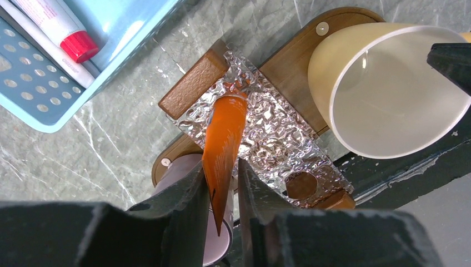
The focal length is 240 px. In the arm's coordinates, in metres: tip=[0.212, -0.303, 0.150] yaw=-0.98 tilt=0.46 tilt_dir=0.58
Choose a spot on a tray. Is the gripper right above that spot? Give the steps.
Tray: at (289, 67)
Where the gripper would land: (229, 100)
Error right in the picture ~ 0.058 m
Error up in the picture ~ 0.042 m
Picture right, in the arm's axes = (cos(yaw), sin(yaw)) = (cos(-0.98), sin(-0.98)) = (0.557, -0.830)
Picture up, in the arm's axes = (-sin(yaw), cos(yaw)) = (0.830, 0.557)
Move = error right * picture right + error up * picture up = 0.058 * (0.557, -0.830) + 0.042 * (0.830, 0.557) = (0.067, -0.025) m
Goal = tip + move = (0.212, -0.303) + (0.067, -0.025) = (0.279, -0.328) m
Length of the move = sqrt(0.067**2 + (-0.025)**2) = 0.072 m
Lined up (within 0.02 m)? 0.072 >= 0.02, so no
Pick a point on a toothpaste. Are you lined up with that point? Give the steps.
Toothpaste: at (223, 139)
Where the gripper would land: (229, 100)
Error right in the picture ~ 0.000 m
Error up in the picture ~ 0.022 m (as if seen from straight overhead; perspective puts the point's pixel below the landing spot)
Picture right, in the arm's axes = (cos(yaw), sin(yaw)) = (cos(-0.98), sin(-0.98)) = (0.557, -0.830)
Picture up, in the arm's axes = (-sin(yaw), cos(yaw)) = (0.830, 0.557)
Move = error right * picture right + error up * picture up = 0.000 * (0.557, -0.830) + 0.022 * (0.830, 0.557) = (0.018, 0.012) m
Goal = tip + move = (0.212, -0.303) + (0.018, 0.012) = (0.230, -0.291) m
Length of the move = sqrt(0.018**2 + 0.012**2) = 0.022 m
Lined up (within 0.02 m)? 0.022 >= 0.02, so no
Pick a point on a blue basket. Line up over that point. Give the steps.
Blue basket: at (34, 83)
Where the gripper would land: (229, 100)
Error right in the picture ~ -0.179 m
Error up in the picture ~ 0.029 m
Picture right, in the arm's axes = (cos(yaw), sin(yaw)) = (cos(-0.98), sin(-0.98)) = (0.557, -0.830)
Picture up, in the arm's axes = (-sin(yaw), cos(yaw)) = (0.830, 0.557)
Move = error right * picture right + error up * picture up = -0.179 * (0.557, -0.830) + 0.029 * (0.830, 0.557) = (-0.076, 0.165) m
Goal = tip + move = (0.212, -0.303) + (-0.076, 0.165) = (0.136, -0.138) m
Length of the move = sqrt((-0.076)**2 + 0.165**2) = 0.182 m
Lined up before the move (within 0.02 m)? 0.182 >= 0.02, so no
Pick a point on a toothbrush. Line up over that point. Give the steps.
Toothbrush: at (66, 66)
Where the gripper would land: (229, 100)
Error right in the picture ~ -0.164 m
Error up in the picture ~ 0.040 m
Picture right, in the arm's axes = (cos(yaw), sin(yaw)) = (cos(-0.98), sin(-0.98)) = (0.557, -0.830)
Picture up, in the arm's axes = (-sin(yaw), cos(yaw)) = (0.830, 0.557)
Move = error right * picture right + error up * picture up = -0.164 * (0.557, -0.830) + 0.040 * (0.830, 0.557) = (-0.058, 0.158) m
Goal = tip + move = (0.212, -0.303) + (-0.058, 0.158) = (0.154, -0.145) m
Length of the move = sqrt((-0.058)**2 + 0.158**2) = 0.168 m
Lined up before the move (within 0.02 m)? 0.168 >= 0.02, so no
